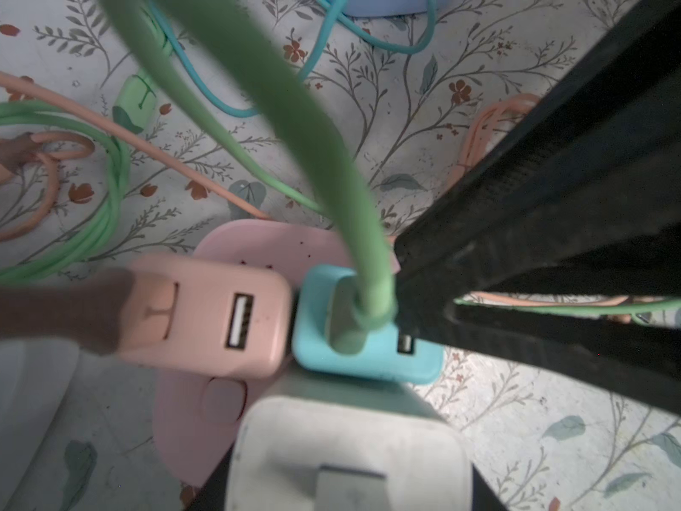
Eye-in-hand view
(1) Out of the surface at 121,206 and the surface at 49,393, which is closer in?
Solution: surface at 49,393
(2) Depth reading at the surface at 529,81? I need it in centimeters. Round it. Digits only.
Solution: 19
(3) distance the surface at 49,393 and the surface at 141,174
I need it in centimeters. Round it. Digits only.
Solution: 10
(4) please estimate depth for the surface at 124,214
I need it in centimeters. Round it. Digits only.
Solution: 15
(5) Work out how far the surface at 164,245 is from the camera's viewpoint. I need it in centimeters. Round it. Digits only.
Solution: 14
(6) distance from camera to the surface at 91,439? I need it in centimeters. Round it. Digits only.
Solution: 13
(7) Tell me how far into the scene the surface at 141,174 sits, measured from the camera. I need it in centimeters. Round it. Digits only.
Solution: 15
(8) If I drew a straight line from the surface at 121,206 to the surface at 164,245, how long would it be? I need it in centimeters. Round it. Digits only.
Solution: 3
